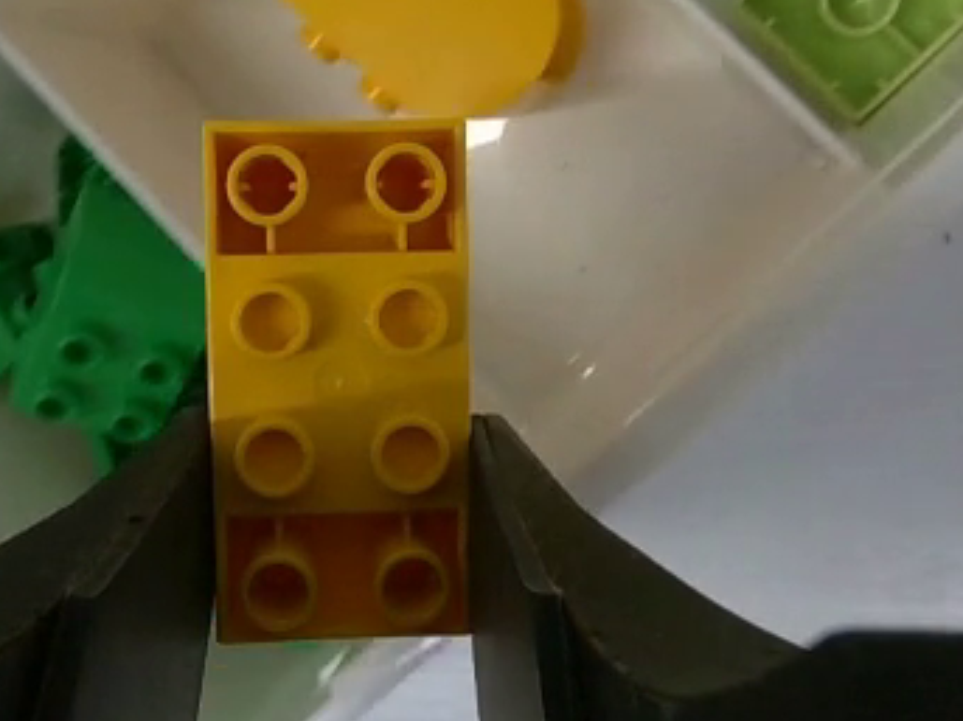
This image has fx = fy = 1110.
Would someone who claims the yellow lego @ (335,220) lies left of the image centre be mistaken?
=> No.
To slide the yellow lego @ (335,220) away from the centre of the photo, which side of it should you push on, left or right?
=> Right.
